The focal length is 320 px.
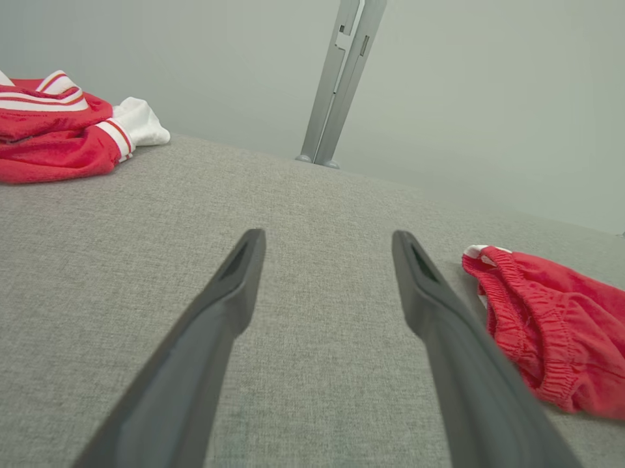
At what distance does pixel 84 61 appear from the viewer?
0.572m

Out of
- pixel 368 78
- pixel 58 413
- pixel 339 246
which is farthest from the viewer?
pixel 368 78

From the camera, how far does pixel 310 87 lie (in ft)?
2.045

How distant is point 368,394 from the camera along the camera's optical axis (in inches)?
6.95

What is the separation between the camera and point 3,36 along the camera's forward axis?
537mm

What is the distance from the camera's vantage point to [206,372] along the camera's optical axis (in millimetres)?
64

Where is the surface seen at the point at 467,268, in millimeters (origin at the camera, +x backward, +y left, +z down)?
(-260, -128, 29)

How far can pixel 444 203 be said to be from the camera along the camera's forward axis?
0.412 meters

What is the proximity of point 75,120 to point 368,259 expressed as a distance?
0.901 ft

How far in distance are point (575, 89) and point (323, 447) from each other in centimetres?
84.9

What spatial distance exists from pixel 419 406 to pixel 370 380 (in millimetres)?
31

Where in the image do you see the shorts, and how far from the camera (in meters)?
[586, 345], 0.190 meters

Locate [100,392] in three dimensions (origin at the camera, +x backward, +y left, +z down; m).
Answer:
(-0.145, 0.096, 0.072)

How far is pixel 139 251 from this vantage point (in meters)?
0.209

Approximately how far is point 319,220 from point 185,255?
12.0 cm

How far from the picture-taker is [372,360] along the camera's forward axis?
0.193 meters

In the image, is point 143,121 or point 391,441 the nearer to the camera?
point 391,441

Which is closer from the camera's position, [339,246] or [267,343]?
[267,343]
